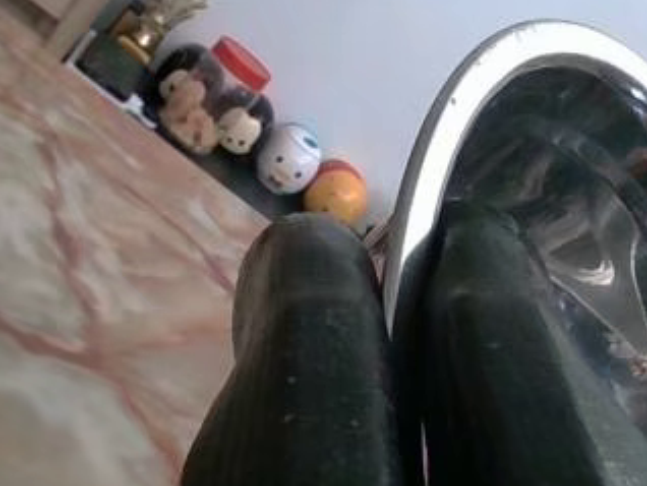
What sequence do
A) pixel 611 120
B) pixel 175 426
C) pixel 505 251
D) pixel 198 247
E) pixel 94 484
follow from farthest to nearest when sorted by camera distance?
pixel 198 247 → pixel 175 426 → pixel 94 484 → pixel 611 120 → pixel 505 251

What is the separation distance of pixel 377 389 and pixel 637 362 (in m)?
0.137

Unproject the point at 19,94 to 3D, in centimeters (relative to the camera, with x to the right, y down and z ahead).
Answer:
(-21.6, -10.5, 58.1)

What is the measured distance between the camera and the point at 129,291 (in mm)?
479

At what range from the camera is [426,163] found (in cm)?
9.7

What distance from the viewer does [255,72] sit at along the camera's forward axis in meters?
1.189

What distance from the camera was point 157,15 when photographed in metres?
1.247

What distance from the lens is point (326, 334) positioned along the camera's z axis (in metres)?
0.069

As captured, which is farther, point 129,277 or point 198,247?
point 198,247

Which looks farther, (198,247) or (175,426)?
(198,247)

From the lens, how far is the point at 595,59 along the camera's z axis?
146 millimetres

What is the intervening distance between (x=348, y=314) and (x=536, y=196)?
0.337ft

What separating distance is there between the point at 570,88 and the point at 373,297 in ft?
0.284

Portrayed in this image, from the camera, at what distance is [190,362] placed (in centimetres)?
46.9

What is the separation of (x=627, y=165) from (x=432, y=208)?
9.5 cm

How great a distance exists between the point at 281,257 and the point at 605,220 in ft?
0.376

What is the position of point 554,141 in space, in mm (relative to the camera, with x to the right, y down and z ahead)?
(45, -20, 162)

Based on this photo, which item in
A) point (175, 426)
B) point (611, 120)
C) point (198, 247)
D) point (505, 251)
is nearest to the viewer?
point (505, 251)

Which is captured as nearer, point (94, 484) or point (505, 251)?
point (505, 251)

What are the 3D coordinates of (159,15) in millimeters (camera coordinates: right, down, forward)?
(-250, -347, 1246)

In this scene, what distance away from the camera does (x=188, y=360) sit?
469mm

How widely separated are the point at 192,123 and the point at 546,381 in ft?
3.886

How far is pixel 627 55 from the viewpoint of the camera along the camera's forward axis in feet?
0.513
